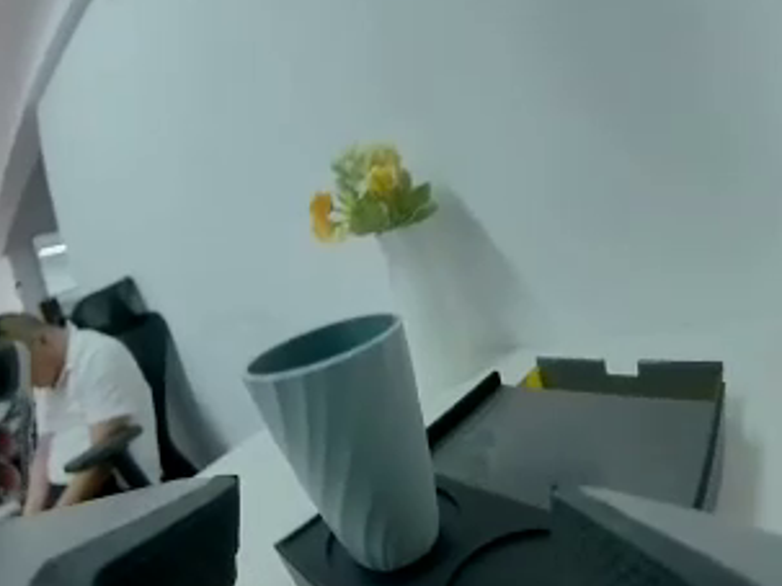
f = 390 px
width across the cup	6.2 cm
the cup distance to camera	15.5 cm
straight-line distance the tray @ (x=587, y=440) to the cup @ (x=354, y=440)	18.2 cm
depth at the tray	24.5 cm
